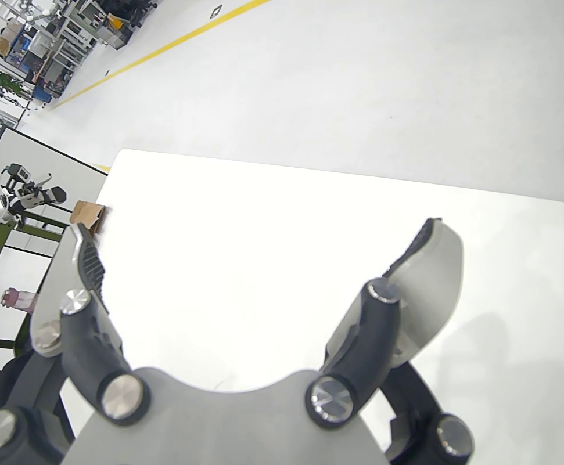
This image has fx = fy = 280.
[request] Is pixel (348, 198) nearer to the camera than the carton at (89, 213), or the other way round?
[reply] pixel (348, 198)
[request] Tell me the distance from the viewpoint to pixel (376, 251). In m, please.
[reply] 0.294 metres
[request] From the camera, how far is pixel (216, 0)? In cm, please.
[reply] 216.5 centimetres
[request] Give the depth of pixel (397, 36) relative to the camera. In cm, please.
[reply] 109.6 centimetres
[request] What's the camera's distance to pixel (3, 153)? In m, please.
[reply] 1.206 metres
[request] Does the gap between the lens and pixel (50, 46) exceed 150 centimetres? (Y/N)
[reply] Y
